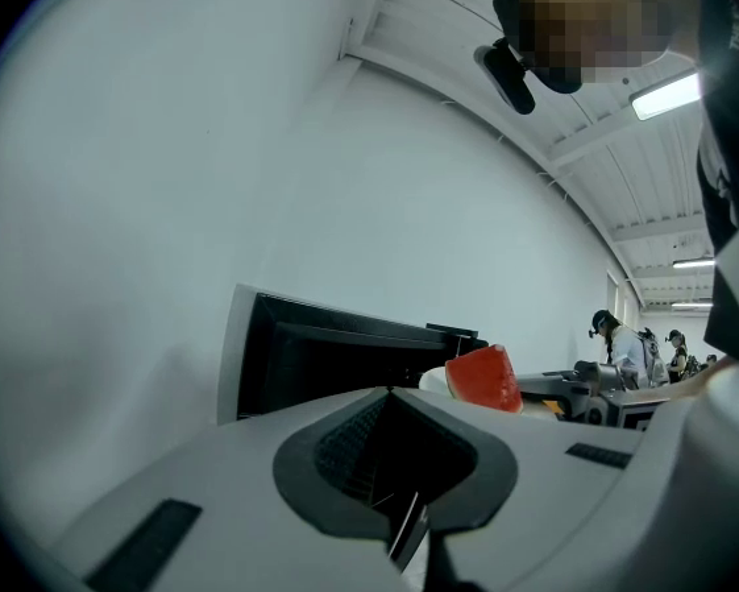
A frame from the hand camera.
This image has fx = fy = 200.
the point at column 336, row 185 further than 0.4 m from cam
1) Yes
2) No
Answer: 1
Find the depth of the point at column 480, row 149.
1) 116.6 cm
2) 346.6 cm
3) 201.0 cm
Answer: 1
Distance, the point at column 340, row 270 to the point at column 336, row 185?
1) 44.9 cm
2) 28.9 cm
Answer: 1
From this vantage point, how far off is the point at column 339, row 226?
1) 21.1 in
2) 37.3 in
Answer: 2
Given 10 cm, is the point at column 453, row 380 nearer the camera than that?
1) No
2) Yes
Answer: 1
